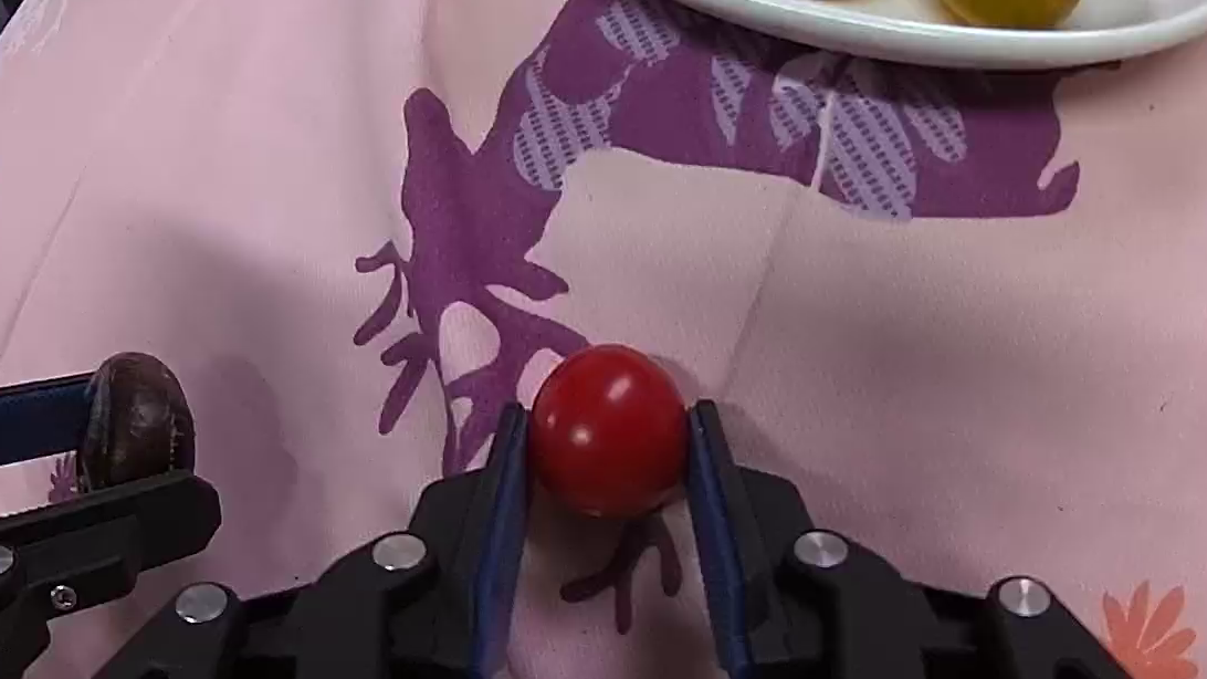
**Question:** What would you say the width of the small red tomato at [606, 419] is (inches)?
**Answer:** 1.1

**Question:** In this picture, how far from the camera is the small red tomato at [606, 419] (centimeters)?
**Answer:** 11.1

